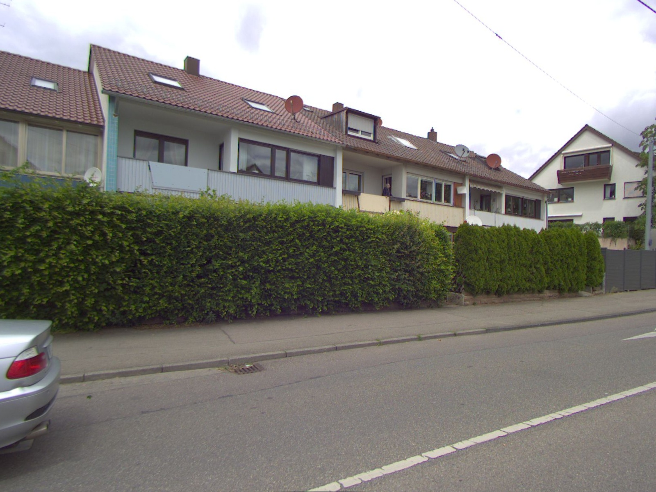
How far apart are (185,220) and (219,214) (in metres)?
0.73

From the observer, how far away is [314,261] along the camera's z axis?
1013 centimetres

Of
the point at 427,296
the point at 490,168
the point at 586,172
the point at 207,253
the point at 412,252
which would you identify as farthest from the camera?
the point at 586,172

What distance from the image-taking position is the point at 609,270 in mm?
17952

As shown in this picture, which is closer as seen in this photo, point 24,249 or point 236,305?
point 24,249

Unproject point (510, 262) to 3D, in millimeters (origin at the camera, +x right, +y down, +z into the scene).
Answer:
(6326, 560, 14053)

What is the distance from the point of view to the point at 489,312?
1064cm

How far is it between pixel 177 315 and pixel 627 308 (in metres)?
13.2

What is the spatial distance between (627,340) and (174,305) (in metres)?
9.15

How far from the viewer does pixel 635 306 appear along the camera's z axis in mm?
12869

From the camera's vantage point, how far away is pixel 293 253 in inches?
386

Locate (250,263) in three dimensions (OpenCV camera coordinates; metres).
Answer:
(-1.80, 0.39, 9.35)

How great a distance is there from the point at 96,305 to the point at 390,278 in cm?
710

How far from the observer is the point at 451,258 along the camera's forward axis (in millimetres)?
12420

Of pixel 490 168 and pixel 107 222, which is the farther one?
pixel 490 168

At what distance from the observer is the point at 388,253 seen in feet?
36.5

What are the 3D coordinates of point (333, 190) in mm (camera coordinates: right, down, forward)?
(231, -2383, 17893)

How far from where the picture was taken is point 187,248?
867 centimetres

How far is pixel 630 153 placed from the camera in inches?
1293

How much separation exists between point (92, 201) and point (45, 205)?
0.76 m

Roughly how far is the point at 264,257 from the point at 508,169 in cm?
2568

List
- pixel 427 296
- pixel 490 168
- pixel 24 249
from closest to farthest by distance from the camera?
1. pixel 24 249
2. pixel 427 296
3. pixel 490 168

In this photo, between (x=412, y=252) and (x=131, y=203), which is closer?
(x=131, y=203)
